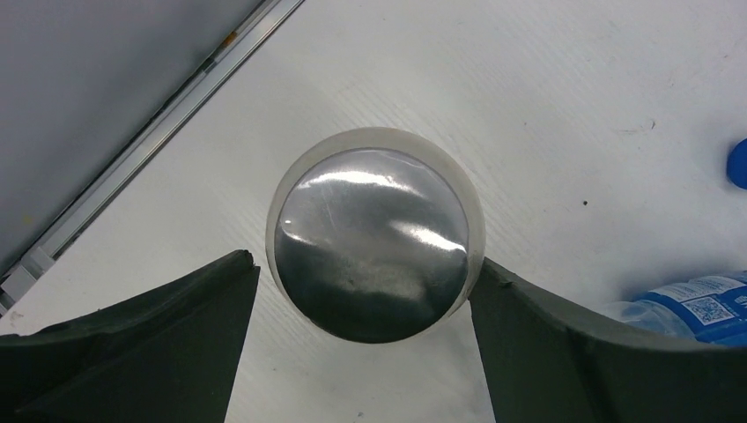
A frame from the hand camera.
Say whether the bottle at pixel (693, 308) is left of the gripper.
(A) Yes (B) No
-> (B) No
For this image, determine the depth of the bottle at pixel (693, 308).
(A) 12.4 cm (B) 17.6 cm (C) 25.1 cm (D) 8.7 cm
-> (B) 17.6 cm
